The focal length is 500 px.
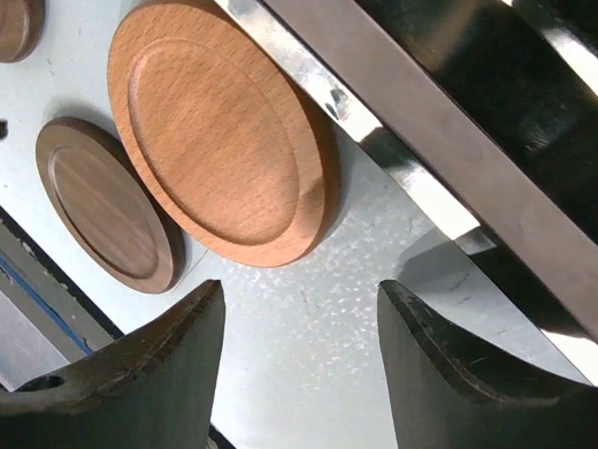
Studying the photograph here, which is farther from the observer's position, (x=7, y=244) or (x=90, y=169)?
(x=7, y=244)

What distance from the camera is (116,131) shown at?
0.193 meters

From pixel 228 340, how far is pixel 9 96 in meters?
0.153

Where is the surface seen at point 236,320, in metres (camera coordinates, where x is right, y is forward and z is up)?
(-0.028, 0.221, -0.043)

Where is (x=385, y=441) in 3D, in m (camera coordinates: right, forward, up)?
(0.036, 0.203, -0.090)

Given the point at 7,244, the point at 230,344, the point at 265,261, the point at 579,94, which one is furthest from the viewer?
the point at 7,244

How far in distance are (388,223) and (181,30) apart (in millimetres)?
78

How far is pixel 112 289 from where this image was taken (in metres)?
0.286

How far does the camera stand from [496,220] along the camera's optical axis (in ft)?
0.355

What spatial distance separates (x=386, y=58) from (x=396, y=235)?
0.167 ft

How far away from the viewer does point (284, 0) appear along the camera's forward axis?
110mm

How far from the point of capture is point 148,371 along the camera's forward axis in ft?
0.261

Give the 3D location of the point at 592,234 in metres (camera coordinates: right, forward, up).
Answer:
(0.063, 0.106, -0.002)

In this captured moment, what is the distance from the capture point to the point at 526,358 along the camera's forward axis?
13.6 centimetres

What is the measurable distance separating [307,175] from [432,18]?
52 millimetres

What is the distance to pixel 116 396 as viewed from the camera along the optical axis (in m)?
0.064

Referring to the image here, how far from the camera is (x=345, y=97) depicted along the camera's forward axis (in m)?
0.111

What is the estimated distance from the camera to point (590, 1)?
85 millimetres

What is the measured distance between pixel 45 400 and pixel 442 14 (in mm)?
97

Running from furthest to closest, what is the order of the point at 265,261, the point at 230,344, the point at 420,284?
the point at 230,344, the point at 265,261, the point at 420,284

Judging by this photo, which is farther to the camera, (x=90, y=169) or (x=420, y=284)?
(x=90, y=169)

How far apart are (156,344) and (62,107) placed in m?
0.153

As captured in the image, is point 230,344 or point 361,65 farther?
point 230,344
